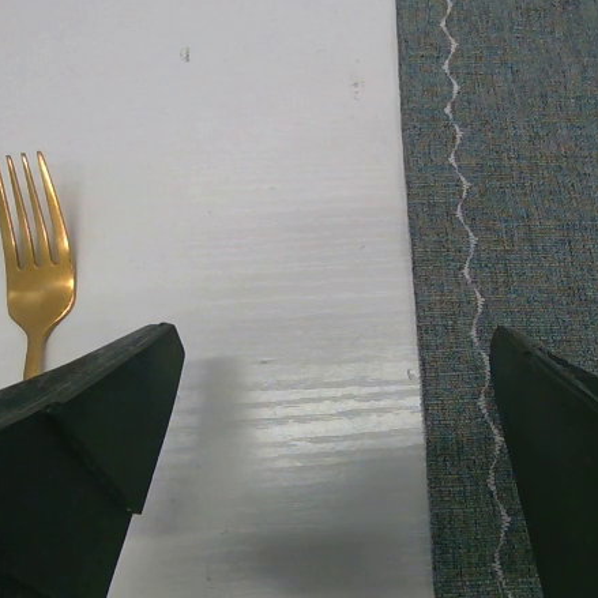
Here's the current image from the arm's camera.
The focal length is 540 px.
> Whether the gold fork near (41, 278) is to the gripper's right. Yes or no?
No
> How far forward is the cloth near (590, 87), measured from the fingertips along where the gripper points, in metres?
~0.12 m
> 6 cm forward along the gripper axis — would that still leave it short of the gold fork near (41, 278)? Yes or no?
No
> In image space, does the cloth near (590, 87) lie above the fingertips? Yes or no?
Yes
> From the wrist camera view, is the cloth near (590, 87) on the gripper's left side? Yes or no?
No
